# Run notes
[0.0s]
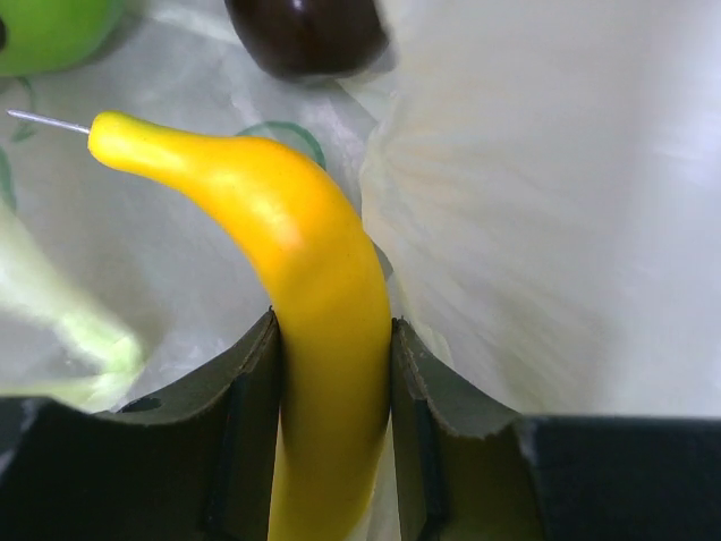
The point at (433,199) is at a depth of 21 cm.
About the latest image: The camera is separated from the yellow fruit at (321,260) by 11 cm.
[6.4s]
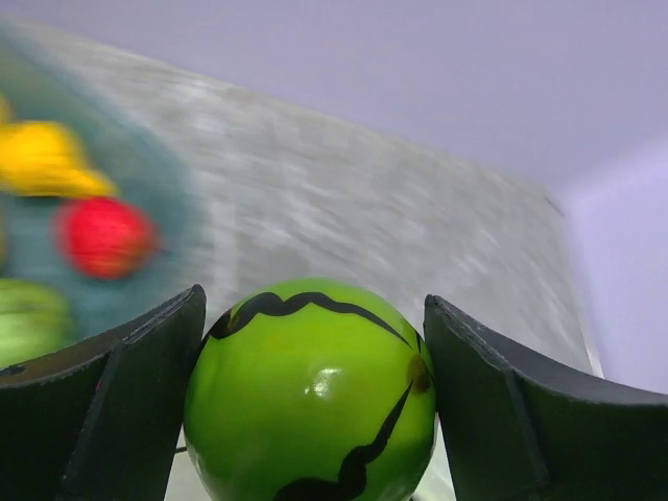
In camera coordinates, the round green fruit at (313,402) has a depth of 10 cm.
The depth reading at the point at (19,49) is 40 cm.
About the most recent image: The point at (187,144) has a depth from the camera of 46 cm.
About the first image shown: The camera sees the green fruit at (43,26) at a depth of 17 cm.
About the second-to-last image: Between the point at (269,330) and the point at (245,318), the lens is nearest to the point at (269,330).
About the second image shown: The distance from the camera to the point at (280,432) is 10 cm.
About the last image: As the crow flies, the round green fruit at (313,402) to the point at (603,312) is 84 cm.
